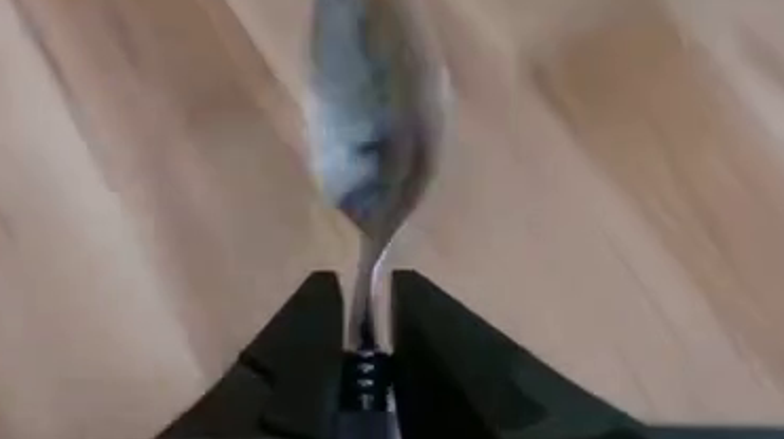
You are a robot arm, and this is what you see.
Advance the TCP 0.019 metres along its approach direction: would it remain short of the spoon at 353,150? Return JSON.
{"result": true}
